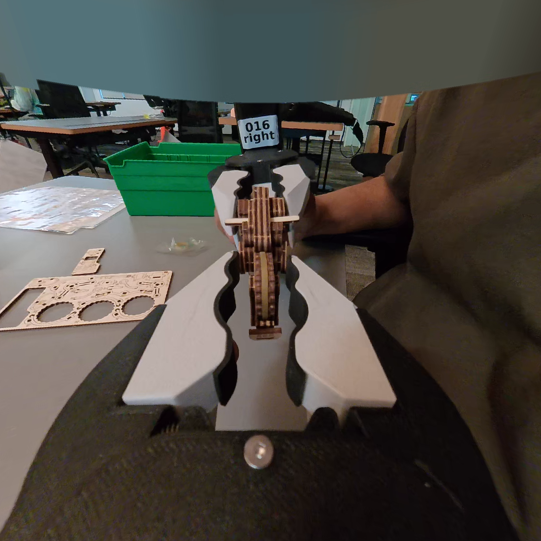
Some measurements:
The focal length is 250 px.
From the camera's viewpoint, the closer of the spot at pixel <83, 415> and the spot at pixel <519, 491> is the spot at pixel <83, 415>.
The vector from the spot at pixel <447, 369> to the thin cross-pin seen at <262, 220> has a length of 16.6 cm.
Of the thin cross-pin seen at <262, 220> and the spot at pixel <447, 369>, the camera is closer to the thin cross-pin seen at <262, 220>.
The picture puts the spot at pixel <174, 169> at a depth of 43.5 cm.
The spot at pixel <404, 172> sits 32.8 cm from the camera.
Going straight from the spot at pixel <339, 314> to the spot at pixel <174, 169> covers 43.6 cm.
